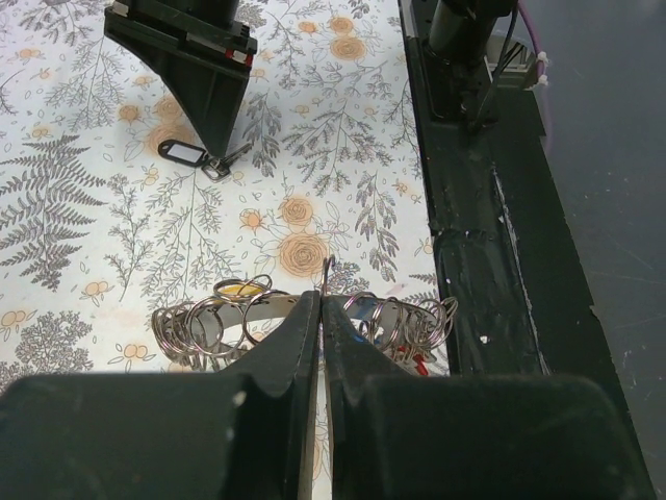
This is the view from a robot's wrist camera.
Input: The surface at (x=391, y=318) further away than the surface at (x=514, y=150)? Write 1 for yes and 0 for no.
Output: 0
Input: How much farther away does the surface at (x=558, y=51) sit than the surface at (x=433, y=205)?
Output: 4 inches
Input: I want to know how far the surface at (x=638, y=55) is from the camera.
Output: 19 inches
